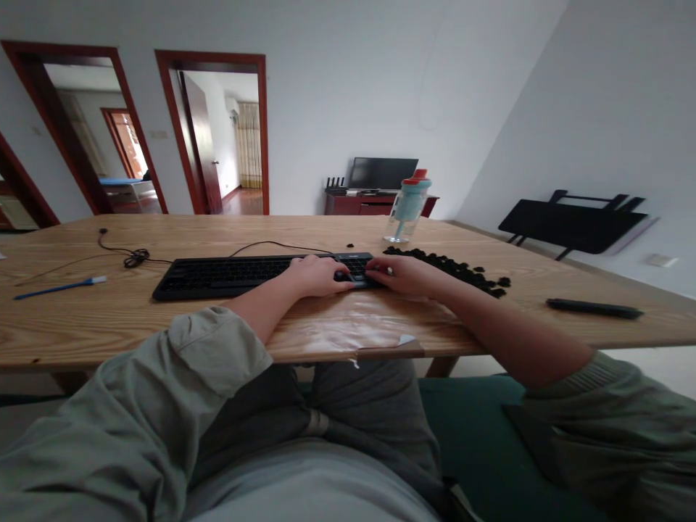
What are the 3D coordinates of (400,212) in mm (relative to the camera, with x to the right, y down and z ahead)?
(131, -171, 648)

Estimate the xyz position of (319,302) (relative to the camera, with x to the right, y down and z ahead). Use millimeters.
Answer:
(-48, 89, 366)

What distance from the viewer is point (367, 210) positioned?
99.97 inches

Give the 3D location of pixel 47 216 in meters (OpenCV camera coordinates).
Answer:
(-2.821, -0.564, 1.465)

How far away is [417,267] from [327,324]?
178mm

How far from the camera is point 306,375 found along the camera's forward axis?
0.576 meters

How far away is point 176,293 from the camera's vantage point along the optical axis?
0.308 m

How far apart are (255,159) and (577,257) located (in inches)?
250.30

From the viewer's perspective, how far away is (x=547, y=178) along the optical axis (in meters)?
2.366

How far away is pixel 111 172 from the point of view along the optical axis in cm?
393.6

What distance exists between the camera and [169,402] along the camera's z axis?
152 millimetres

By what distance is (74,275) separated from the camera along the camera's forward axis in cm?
30.3

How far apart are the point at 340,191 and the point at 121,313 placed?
2.506 m

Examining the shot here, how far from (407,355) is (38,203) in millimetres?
3205

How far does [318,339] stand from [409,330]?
0.130 m

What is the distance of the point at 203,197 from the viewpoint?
2.377 meters

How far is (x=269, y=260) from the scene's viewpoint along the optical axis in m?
0.440
